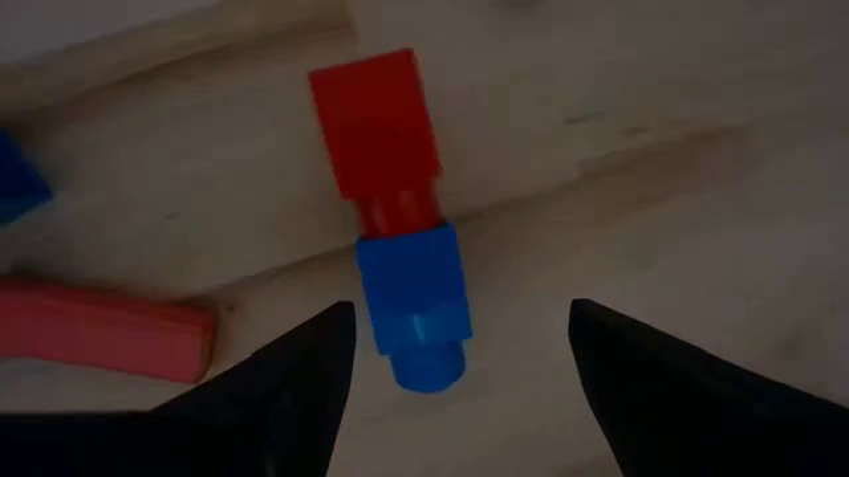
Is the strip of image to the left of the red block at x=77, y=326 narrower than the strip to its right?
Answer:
yes
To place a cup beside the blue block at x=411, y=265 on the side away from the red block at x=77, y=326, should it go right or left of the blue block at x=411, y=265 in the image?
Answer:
right
